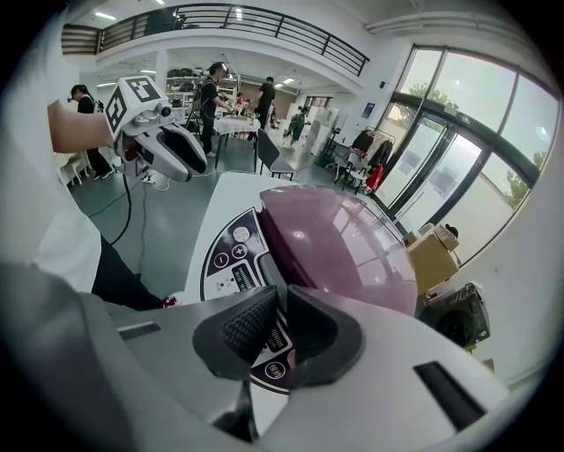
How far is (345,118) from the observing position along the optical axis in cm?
339.1

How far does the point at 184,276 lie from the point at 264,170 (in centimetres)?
215.7

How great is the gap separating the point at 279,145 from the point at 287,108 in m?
1.82

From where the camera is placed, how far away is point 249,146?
299.0cm

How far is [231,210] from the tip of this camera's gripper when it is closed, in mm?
417

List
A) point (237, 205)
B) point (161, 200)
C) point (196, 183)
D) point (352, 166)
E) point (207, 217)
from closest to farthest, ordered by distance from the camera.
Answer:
point (207, 217) < point (237, 205) < point (161, 200) < point (196, 183) < point (352, 166)

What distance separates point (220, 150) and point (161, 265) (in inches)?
98.57

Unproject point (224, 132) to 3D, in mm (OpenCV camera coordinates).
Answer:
(-850, -1299, 1648)

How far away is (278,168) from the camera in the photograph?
1.58 m

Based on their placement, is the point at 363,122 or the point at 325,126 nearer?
the point at 363,122

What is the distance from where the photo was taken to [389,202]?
8.542ft

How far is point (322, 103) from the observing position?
4.52 m

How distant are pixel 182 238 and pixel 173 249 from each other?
14.3 cm

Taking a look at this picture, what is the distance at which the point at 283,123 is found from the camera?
4.33m

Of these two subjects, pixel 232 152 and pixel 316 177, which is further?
pixel 316 177

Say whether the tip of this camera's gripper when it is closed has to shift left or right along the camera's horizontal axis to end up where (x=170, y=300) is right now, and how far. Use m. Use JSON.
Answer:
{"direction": "left", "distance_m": 0.886}

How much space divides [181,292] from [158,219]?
2.956 ft

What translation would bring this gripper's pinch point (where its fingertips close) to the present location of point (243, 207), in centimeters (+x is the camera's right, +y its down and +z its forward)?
(-14.4, -11.1, 39.8)

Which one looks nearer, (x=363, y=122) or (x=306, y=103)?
(x=363, y=122)

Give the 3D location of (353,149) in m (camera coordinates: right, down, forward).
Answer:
(1.574, -1.599, 2.542)

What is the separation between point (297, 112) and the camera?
4.10m

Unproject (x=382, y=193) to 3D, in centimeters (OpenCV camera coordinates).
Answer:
(243.2, -68.4, 276.3)

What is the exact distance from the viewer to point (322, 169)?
3.49m

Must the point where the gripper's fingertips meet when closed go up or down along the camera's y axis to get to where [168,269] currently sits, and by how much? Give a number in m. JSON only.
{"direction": "down", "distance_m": 0.367}

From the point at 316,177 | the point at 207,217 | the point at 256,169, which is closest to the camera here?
the point at 207,217

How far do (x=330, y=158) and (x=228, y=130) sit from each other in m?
3.04

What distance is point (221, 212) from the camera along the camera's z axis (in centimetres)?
45.0
